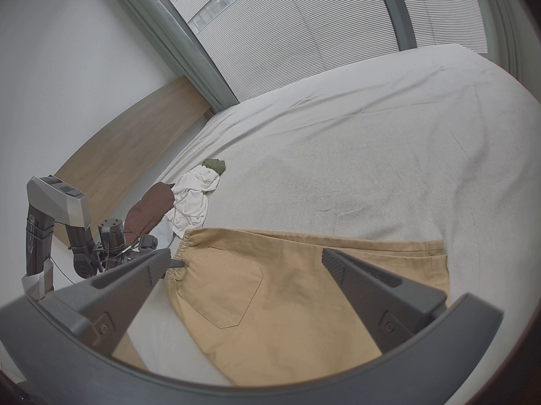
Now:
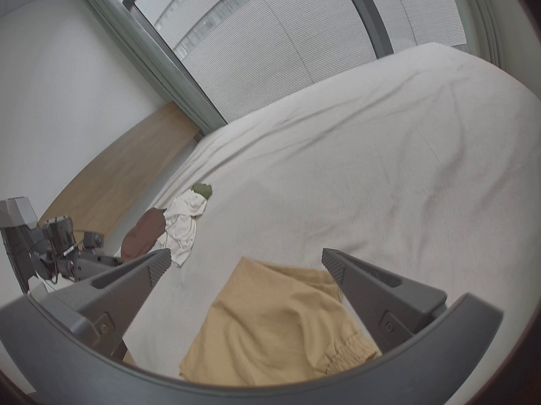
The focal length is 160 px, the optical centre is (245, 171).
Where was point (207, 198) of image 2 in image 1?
[220, 174]
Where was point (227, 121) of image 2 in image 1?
[239, 101]
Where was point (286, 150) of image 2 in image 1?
[309, 129]
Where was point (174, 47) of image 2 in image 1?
[187, 22]
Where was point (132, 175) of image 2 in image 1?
[139, 148]
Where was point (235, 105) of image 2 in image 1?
[247, 85]
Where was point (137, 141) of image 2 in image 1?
[145, 114]
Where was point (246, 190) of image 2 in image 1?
[265, 166]
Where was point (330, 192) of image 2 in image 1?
[359, 172]
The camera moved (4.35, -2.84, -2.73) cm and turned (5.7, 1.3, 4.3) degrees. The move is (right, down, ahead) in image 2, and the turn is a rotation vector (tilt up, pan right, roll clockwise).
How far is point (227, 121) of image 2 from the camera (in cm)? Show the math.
Match in image 1: (239, 101)
Lens distortion: small
With the camera's turn undone = (239, 101) rotated by (-5.7, -1.3, -4.3) degrees = (231, 120)
Disparity in x = 231 − 227 = 4 px, too small to triangulate
Estimated depth ≈ 144.2 cm
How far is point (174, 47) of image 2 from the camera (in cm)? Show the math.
Match in image 1: (187, 22)
Lens distortion: too large to triangulate
Estimated depth ≈ 110.2 cm
